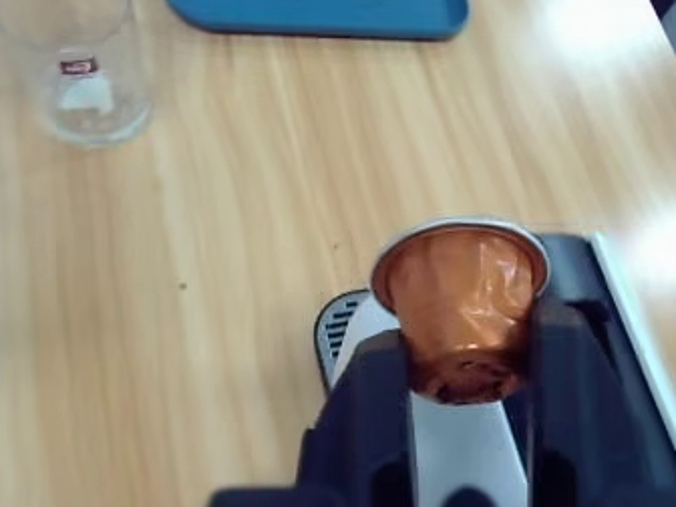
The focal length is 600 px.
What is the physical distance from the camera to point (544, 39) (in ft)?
1.786

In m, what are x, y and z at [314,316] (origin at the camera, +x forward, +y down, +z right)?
(0.394, 0.041, -0.015)

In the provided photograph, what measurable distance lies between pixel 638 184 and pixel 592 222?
66mm

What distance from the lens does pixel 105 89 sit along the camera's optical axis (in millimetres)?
399

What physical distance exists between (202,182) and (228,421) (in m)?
0.163

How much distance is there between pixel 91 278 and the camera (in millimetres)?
391

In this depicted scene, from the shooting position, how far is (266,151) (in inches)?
17.73

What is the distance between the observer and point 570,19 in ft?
1.844

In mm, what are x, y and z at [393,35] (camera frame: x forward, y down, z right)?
(512, -172, 46)

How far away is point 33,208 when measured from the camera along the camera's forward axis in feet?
1.344

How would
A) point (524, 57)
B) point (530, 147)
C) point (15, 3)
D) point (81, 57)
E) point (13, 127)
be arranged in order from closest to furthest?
point (81, 57), point (15, 3), point (13, 127), point (530, 147), point (524, 57)

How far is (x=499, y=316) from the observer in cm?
10.5

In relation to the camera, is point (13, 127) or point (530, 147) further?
point (530, 147)

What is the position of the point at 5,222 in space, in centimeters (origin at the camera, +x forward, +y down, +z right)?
(40.4, -1.5, -19.1)

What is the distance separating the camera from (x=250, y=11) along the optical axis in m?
0.505

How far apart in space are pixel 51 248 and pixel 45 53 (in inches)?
4.25

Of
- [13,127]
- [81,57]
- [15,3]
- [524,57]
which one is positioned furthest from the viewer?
[524,57]

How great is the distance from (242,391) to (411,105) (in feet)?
0.847

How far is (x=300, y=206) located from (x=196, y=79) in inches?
4.70

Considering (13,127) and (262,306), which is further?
(13,127)

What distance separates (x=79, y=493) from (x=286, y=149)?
25.4 centimetres

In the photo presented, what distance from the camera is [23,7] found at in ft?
1.346

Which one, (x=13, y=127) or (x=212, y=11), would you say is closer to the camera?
(x=13, y=127)
